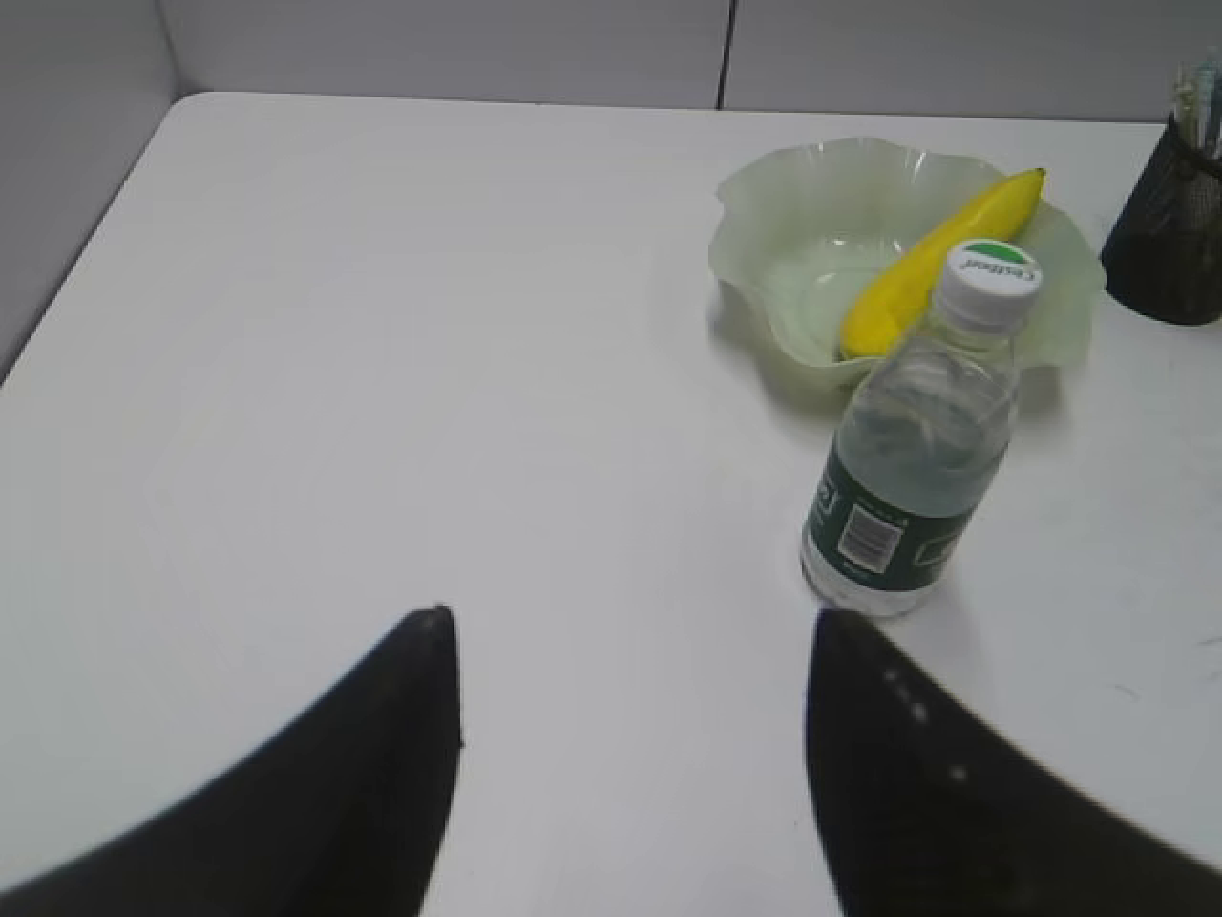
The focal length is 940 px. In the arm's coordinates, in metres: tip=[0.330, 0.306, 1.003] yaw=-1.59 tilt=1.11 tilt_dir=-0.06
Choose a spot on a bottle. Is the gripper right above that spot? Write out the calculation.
Bottle: at (923, 438)
Going straight down, the gripper lands: below the picture
Error right in the picture: about 0.118 m
Error up in the picture: about 0.167 m
Picture right, in the arm's axes = (cos(yaw), sin(yaw)) = (cos(-1.59), sin(-1.59)) = (-0.019, -1.000)
Picture up, in the arm's axes = (-sin(yaw), cos(yaw)) = (1.000, -0.019)
Move = error right * picture right + error up * picture up = 0.118 * (-0.019, -1.000) + 0.167 * (1.000, -0.019) = (0.165, -0.121) m
Target = tip + move = (0.330, 0.306) + (0.165, -0.121) = (0.495, 0.185) m
Length of the move = sqrt(0.165^2 + (-0.121)^2) = 0.205 m
Lined up (within 0.02 m)? 0.205 >= 0.02, so no
